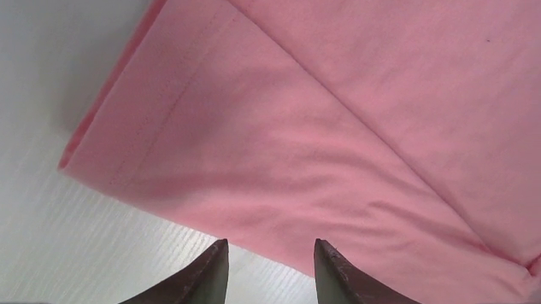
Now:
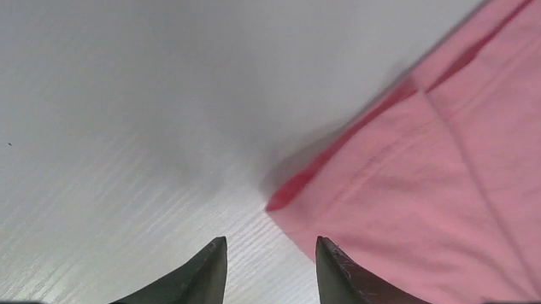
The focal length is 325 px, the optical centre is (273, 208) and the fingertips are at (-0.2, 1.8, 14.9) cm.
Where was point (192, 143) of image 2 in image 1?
out of view
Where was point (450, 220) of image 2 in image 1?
[301, 128]
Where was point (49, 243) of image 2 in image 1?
out of view
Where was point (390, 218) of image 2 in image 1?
[226, 143]
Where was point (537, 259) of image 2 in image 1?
[414, 148]
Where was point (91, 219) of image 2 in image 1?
out of view
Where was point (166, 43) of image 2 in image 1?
out of view
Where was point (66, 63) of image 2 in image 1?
out of view
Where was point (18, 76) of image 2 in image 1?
out of view
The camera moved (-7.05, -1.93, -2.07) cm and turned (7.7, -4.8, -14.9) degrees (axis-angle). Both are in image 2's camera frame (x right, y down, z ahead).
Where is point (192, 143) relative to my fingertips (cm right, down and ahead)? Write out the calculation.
Match in image 1: out of view, so can't triangulate
Depth ≈ 15.3 cm
Right of the camera = (x − centre x) × depth / focal length = (192 − 273) × 15.3 / 325 = -3.8 cm
Down from the camera = (y − centre y) × depth / focal length = (143 − 208) × 15.3 / 325 = -3.1 cm
From the fingertips = (right, down, depth) − fingertips = (-3.8, -3.1, 15.3) − (-0.2, 1.8, 14.9) = (-3.6, -4.9, 0.4) cm
Between the fingers? no
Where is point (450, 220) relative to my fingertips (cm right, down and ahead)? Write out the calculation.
Match in image 1: (301, 128)
Lens distortion: small
With the camera's turn undone = (301, 128) rotated by (-7.7, 4.8, 14.9) degrees = (341, 185)
Parallax in x = 341 − 450 = -109 px
Pixels from centre = 341 − 273 = 68 px
Depth = (focal length × move right − pixels from centre × move ahead) / parallax = (325 × (-7.05) − 68 × (-2.07)) / (-109) = (-2291.25 − (-140.76)) / (-109) = -2150.49 / (-109) = 19.7 cm
Right of the camera ≈ 10.9 cm
Down from the camera ≈ 0.7 cm
From the fingertips = (right, down, depth) − fingertips = (10.9, 0.7, 19.7) − (-0.2, 1.8, 14.9) = (11.1, -1.1, 4.8) cm
Between the fingers? no
